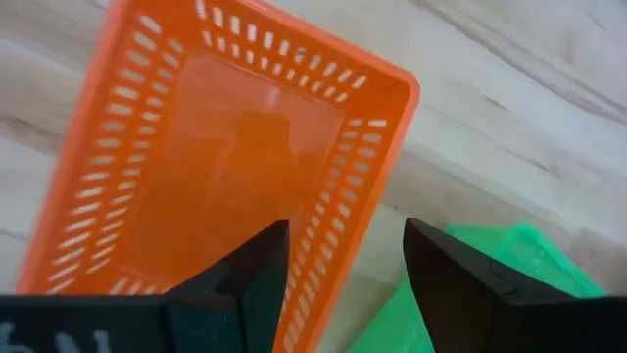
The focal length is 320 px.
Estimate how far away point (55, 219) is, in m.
0.111
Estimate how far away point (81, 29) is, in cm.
14.8
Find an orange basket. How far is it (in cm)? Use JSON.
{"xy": [238, 127], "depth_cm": 16.8}
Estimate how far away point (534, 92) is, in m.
0.198
